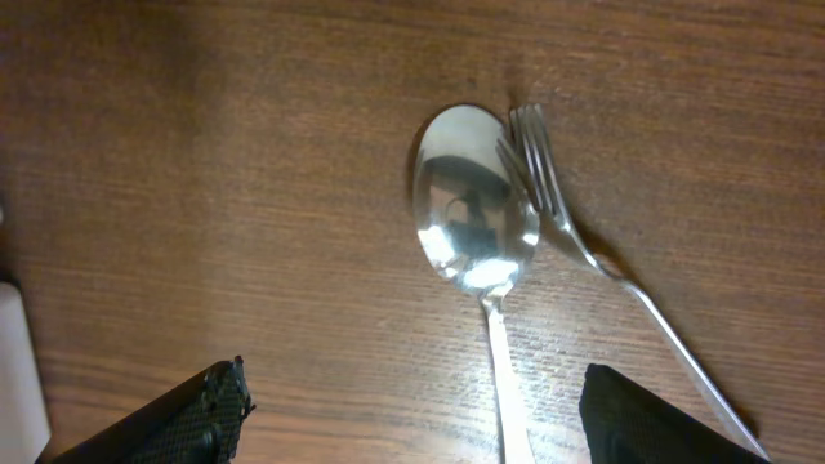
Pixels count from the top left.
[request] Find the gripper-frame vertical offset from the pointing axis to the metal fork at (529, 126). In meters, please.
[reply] 0.044 m up.
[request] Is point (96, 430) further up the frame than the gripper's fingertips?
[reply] No.
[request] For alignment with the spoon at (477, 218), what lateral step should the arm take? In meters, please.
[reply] 0.025 m right.
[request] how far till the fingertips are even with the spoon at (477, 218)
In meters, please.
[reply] Approx. 0.071 m.
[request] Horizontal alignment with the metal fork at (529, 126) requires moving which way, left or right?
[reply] Right.
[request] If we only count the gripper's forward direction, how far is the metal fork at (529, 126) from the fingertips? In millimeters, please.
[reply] Approx. 74 mm.
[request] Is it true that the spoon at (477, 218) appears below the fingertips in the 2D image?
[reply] No.
